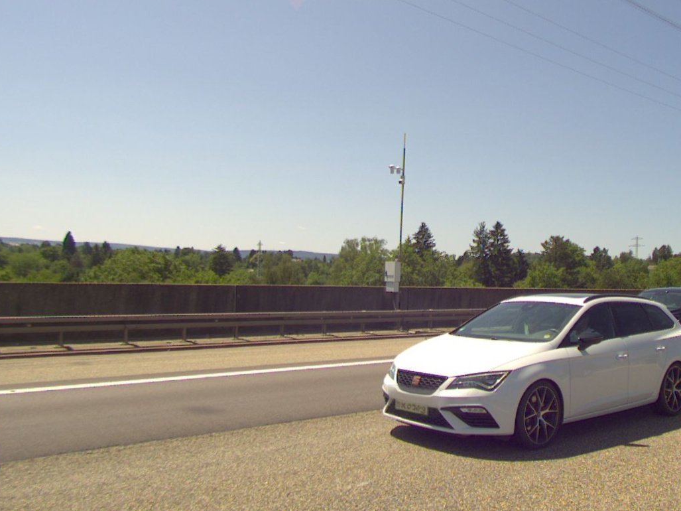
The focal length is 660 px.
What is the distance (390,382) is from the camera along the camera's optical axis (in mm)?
6605

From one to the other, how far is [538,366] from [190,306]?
12.5 meters

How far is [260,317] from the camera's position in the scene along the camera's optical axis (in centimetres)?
1687

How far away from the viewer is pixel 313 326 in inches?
753

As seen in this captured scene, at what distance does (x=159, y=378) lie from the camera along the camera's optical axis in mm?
10993

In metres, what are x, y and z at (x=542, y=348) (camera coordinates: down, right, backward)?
(0.86, 1.96, -6.18)

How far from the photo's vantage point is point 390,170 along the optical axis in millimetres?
20520

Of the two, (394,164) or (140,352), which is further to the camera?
(394,164)

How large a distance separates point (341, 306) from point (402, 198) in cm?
379

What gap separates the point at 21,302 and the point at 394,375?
11.2m

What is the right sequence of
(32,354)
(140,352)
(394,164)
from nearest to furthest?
1. (32,354)
2. (140,352)
3. (394,164)

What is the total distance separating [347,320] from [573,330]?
11.3m

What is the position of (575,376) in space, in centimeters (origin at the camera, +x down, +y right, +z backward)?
(115, 232, -626)

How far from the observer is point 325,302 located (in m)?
19.4

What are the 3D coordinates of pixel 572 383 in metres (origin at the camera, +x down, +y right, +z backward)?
(1.21, 2.27, -6.22)

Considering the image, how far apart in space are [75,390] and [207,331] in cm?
796

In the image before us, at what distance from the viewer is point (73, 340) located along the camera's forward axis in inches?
610

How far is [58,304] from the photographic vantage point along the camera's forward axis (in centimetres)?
1536

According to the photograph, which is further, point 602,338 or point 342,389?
point 342,389

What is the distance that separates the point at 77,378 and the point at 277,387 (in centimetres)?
336

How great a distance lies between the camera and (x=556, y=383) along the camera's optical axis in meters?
6.04

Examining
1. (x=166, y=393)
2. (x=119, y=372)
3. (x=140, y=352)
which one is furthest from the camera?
(x=140, y=352)

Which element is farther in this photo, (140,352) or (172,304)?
(172,304)
